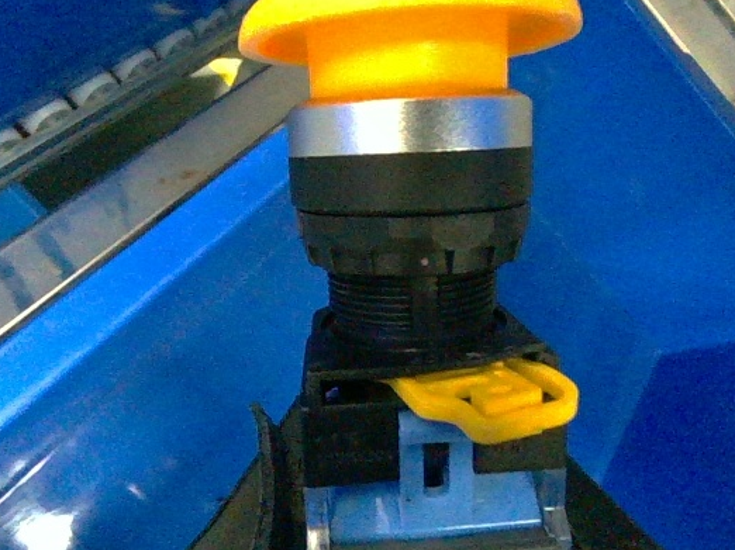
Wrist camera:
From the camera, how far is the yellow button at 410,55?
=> 62 millimeters
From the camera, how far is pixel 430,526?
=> 68 millimeters
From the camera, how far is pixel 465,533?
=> 68 millimeters
